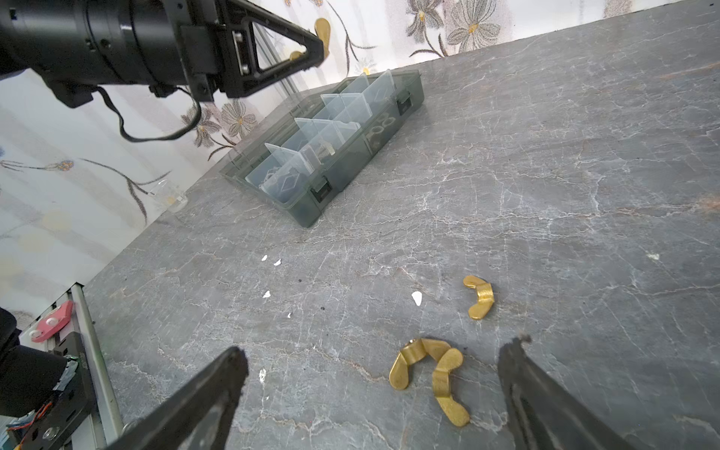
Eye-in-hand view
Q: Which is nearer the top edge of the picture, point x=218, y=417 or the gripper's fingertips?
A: the gripper's fingertips
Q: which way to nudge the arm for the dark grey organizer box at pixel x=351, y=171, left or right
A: left
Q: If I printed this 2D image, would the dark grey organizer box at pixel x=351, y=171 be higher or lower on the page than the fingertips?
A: higher
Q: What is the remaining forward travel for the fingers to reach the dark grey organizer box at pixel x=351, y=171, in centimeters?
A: 30 centimeters
